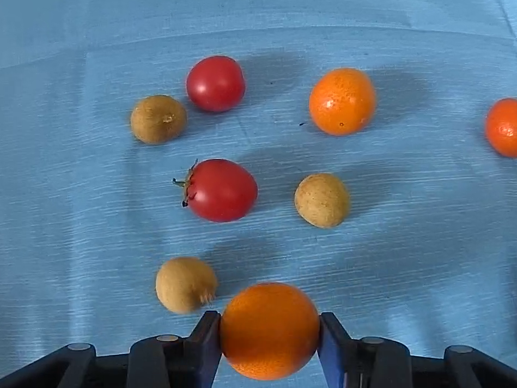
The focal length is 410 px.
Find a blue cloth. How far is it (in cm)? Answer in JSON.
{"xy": [11, 196], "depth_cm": 19.3}
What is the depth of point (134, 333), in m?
0.178
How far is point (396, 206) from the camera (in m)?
0.205
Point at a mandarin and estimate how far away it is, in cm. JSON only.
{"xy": [514, 127], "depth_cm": 20.4}
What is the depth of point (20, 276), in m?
0.181
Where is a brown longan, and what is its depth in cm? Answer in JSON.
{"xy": [186, 285], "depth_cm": 16.9}
